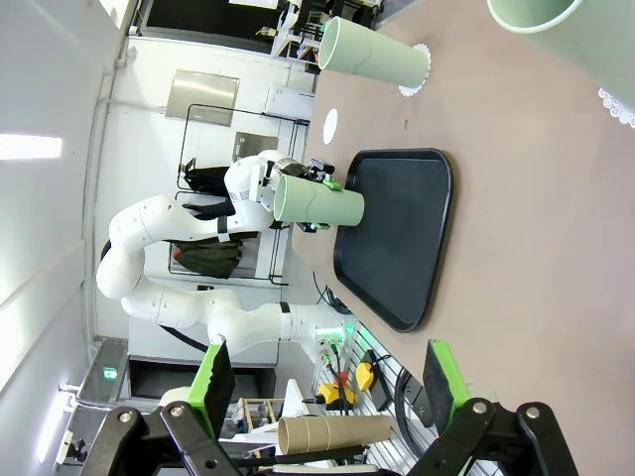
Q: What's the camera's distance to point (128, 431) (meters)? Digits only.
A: 0.103
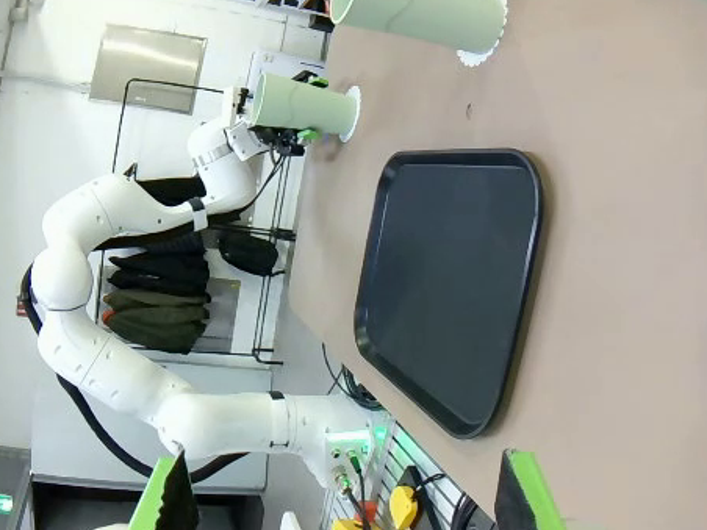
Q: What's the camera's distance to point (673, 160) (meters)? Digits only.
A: 0.326
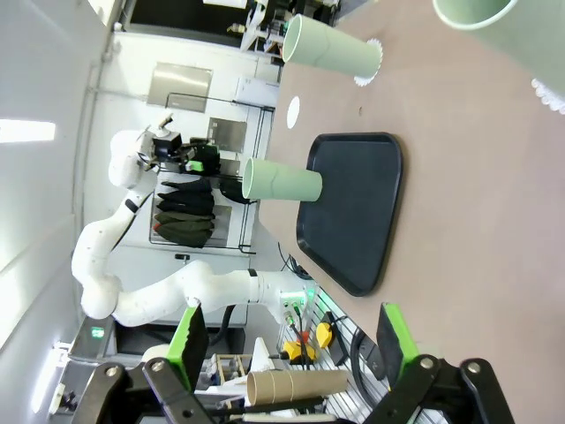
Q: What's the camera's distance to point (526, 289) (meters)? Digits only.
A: 0.237
